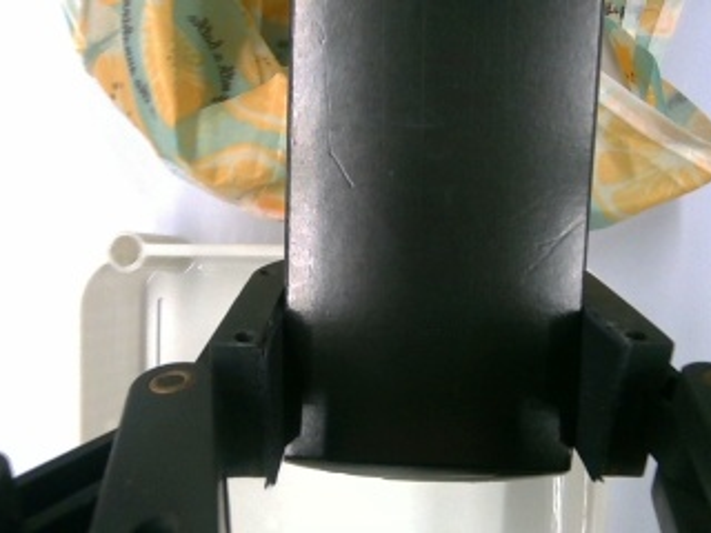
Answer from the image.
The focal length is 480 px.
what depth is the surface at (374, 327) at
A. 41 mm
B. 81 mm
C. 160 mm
B
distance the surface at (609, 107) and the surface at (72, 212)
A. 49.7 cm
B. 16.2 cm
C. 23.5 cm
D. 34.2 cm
C
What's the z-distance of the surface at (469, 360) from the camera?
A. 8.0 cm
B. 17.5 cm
A
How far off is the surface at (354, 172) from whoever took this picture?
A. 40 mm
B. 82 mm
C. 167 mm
B
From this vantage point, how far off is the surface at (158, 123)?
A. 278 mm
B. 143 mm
B
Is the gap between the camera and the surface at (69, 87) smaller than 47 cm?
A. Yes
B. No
A
